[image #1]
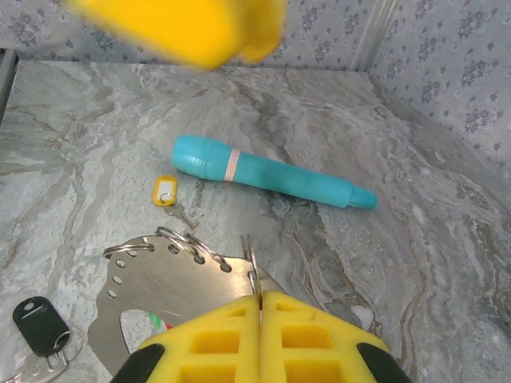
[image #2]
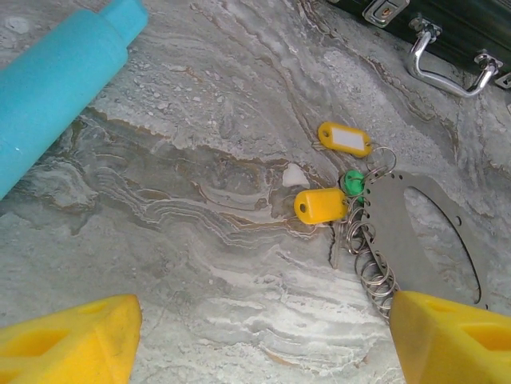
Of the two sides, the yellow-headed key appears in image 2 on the right.
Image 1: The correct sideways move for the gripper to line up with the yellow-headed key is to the left.
